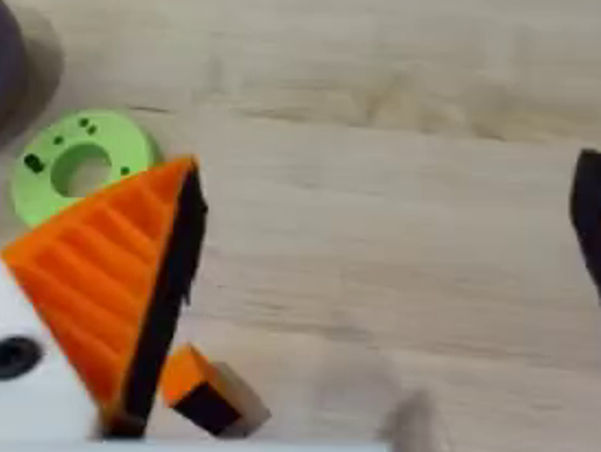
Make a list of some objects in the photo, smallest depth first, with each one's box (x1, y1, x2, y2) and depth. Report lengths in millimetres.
1. orange and black block: [160, 344, 246, 437]; 357 mm
2. green plastic ring: [9, 110, 158, 226]; 492 mm

